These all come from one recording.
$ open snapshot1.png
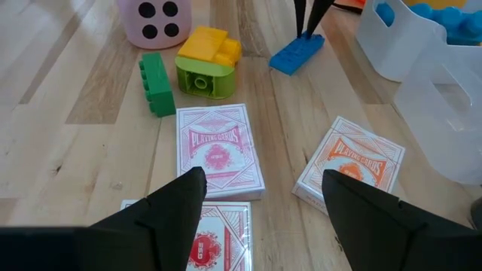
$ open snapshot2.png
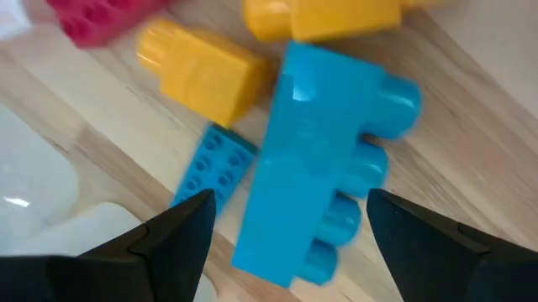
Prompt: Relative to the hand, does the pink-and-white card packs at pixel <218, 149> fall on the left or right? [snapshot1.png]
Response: I'd say left.

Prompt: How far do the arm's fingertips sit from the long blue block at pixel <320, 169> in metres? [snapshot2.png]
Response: 0.021 meters.

